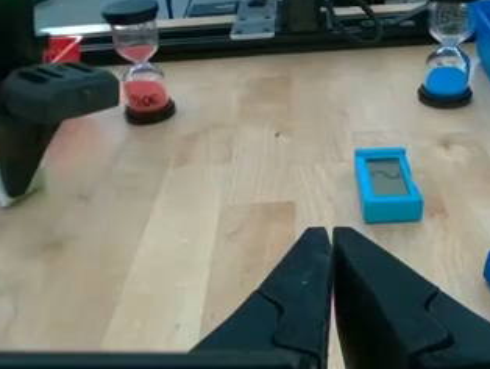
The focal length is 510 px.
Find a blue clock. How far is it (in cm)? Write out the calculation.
Pixel: (387, 189)
Edge pixels: (357, 186), (413, 183)
Size in the image = sqrt((413 - 357)**2 + (186 - 183)**2) = 56 px
True size ~ 3.5 cm
Distance from the camera = focal length * true size / size in the image = 510 * 3.5 / 56 = 31.9 cm
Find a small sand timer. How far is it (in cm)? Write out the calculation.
Pixel: (130, 16)
Edge pixels: (127, 1), (155, 123)
Size in the image = sqrt((155 - 127)**2 + (123 - 1)**2) = 125 px
True size ~ 10.4 cm
Distance from the camera = focal length * true size / size in the image = 510 * 10.4 / 125 = 42.4 cm
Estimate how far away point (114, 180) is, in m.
0.370
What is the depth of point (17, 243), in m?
0.315
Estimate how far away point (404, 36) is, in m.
0.567
